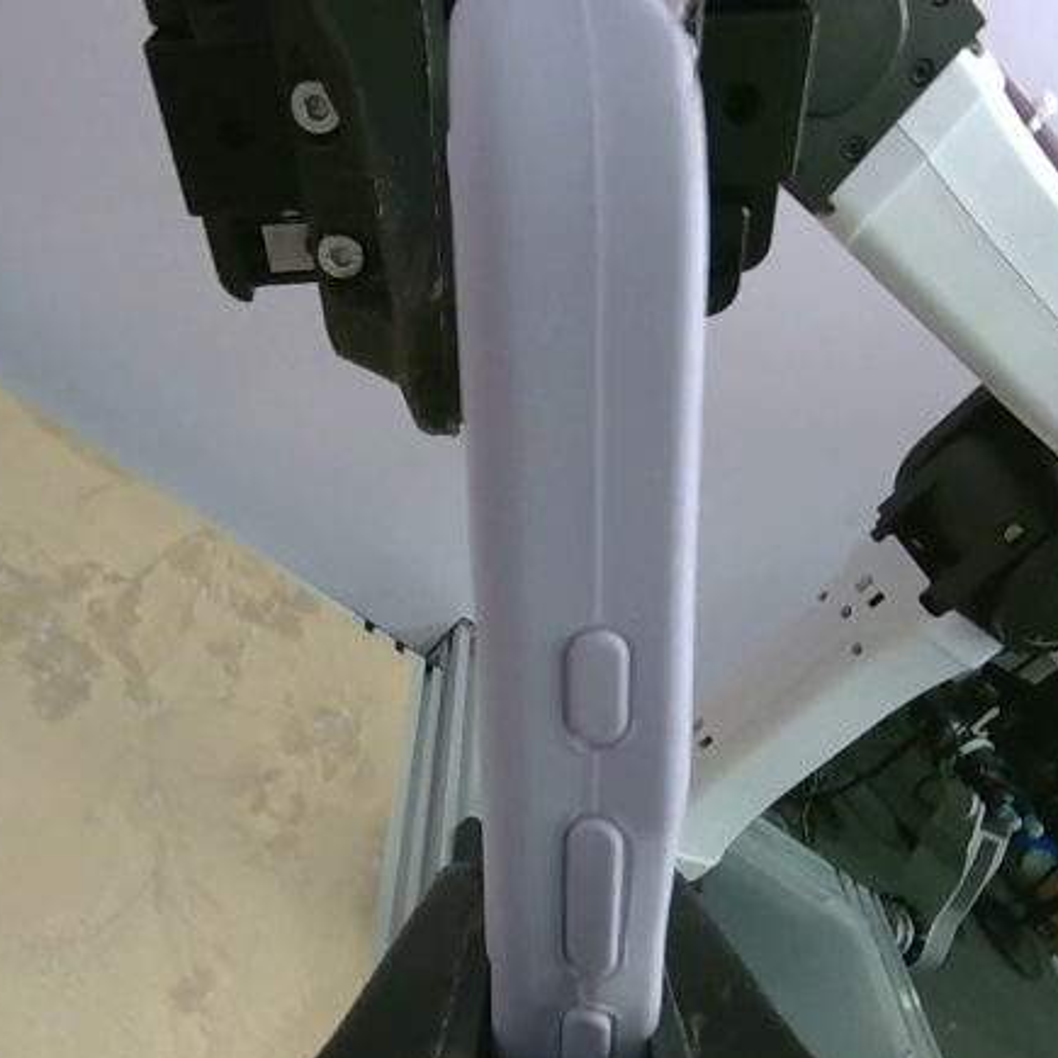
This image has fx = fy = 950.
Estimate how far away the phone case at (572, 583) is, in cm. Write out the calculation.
True span ≈ 1.3 cm
Endpoints: (475, 583), (694, 583)
Span in the image = 694 - 475 = 219 px
Distance from the camera = focal length * true span / span in the image = 950 * 1.3 / 219 = 5.6 cm
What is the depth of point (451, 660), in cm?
77.6
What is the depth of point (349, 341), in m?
0.147
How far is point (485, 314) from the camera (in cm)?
5.3
